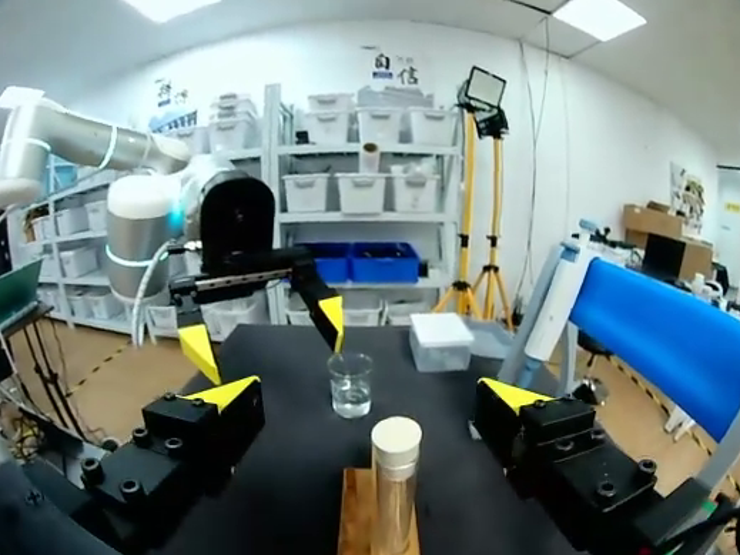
The spot at pixel <213, 360> is how far from the camera? Roughly is fine.
Answer:
161 mm
How far does the spot at pixel <518, 350> lie from the point of view of this shot? Roughly is fine.
Answer:
325 mm
Give me the depth of the spot at pixel <204, 260>. Roughly is fine.
Answer:
237 mm
